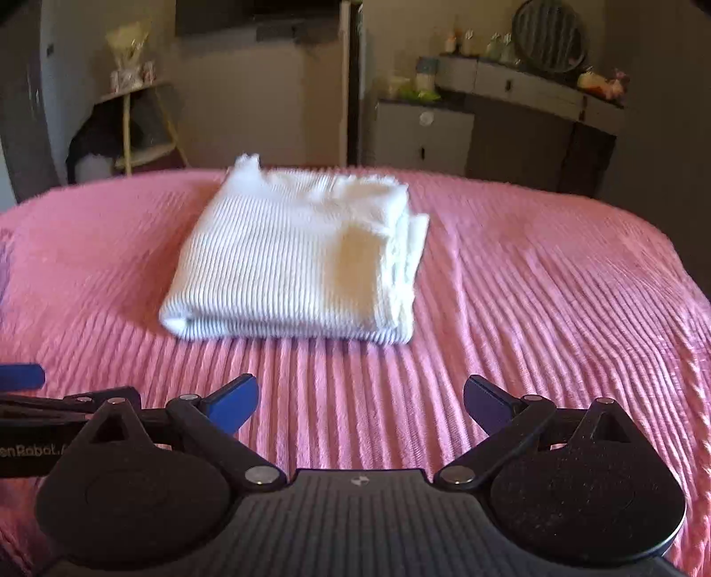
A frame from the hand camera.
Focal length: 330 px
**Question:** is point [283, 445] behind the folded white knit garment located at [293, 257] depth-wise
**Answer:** No.

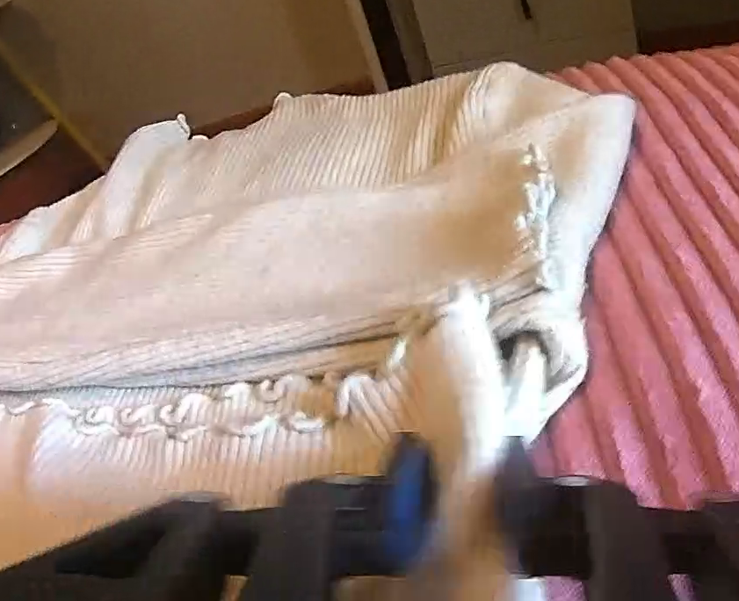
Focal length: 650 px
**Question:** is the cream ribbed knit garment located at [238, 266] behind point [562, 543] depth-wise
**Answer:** Yes.

